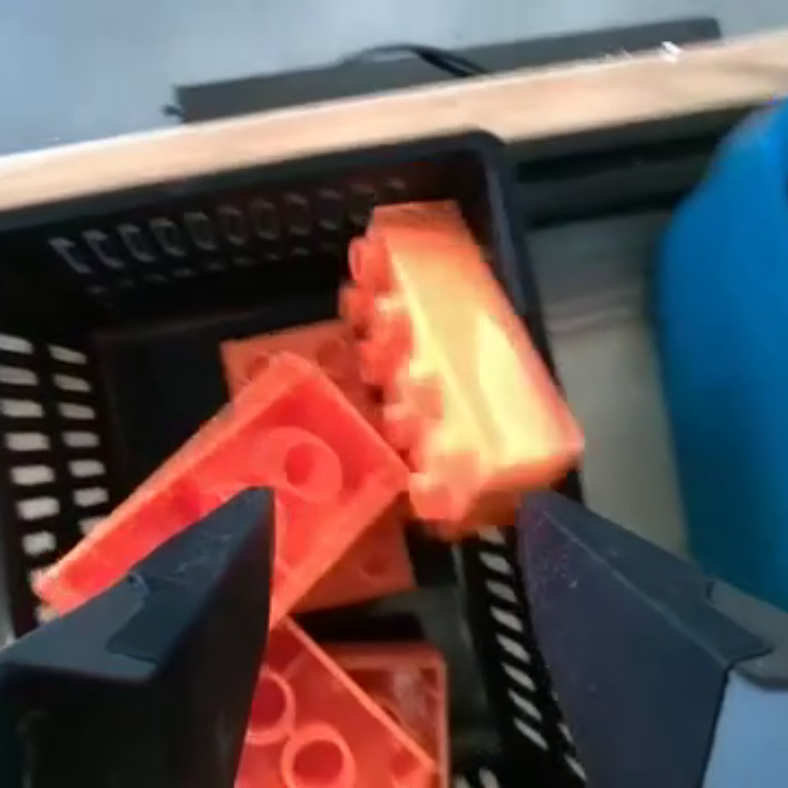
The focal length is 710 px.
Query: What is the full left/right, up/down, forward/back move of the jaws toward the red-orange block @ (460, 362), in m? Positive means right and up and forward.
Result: 0.011, 0.017, 0.028
